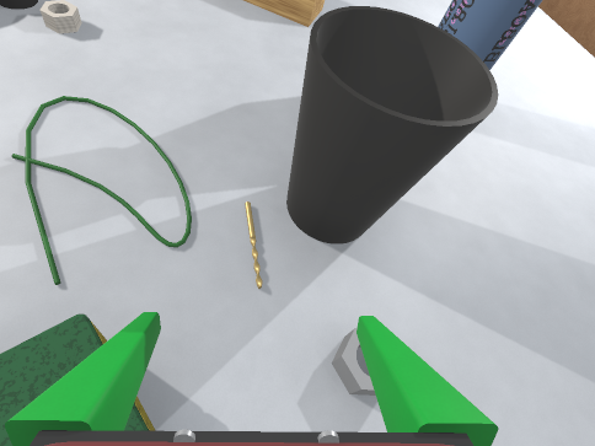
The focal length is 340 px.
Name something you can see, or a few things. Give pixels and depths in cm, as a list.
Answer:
- cup [371,139]: 15.4 cm
- bottle [499,0]: 27.5 cm
- nut [60,21]: 29.4 cm

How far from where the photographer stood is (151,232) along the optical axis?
0.684 ft

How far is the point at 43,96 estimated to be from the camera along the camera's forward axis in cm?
25.5

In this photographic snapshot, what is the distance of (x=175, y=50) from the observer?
12.73 inches

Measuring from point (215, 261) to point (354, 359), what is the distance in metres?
0.100

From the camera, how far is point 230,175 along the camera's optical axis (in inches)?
9.99

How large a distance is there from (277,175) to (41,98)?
0.610ft

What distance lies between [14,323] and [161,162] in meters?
0.134

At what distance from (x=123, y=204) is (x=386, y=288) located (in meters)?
0.180

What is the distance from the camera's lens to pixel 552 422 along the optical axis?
204 mm

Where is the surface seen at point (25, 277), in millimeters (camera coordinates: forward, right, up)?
(177, -150, -30)

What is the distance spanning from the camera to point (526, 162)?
34.9cm

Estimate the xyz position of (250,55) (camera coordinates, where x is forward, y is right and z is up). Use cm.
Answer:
(34.6, -4.8, 16.1)

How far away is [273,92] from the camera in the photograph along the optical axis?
321 mm

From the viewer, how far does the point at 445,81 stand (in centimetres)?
20.0
